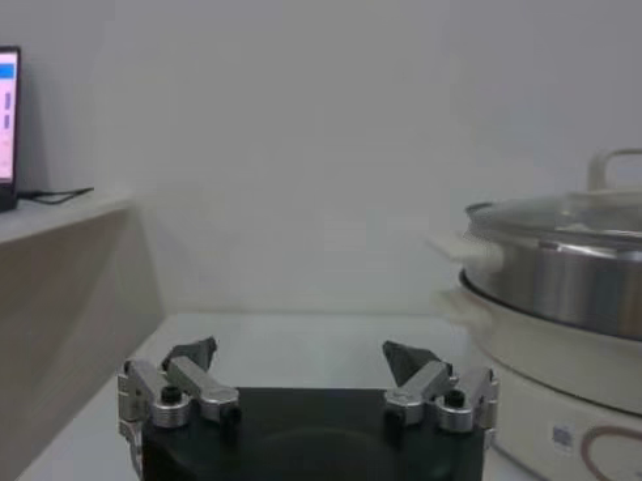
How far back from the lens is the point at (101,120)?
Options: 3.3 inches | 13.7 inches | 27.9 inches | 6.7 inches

27.9 inches

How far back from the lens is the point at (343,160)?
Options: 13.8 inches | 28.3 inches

28.3 inches

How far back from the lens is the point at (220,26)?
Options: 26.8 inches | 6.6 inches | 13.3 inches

26.8 inches

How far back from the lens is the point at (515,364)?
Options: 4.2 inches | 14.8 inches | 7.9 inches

14.8 inches

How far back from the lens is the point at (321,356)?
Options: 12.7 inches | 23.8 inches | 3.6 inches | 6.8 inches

23.8 inches

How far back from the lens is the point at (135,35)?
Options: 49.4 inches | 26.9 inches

26.9 inches

